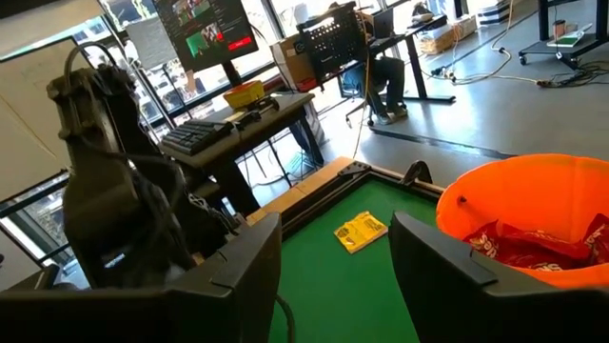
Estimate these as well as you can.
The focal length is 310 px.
The yellow packet seen at (363,229) stays put; if you carried the orange bucket seen at (542,191) there, would you move it right or left across the image?

left

Is the yellow packet seen at (363,229) narrow enough for the robot's fingers, which open to 5 cm?

no

which direction in depth does the orange bucket seen at (542,191) travel to get to the yellow packet seen at (363,229): farther from the camera or closer to it?

farther

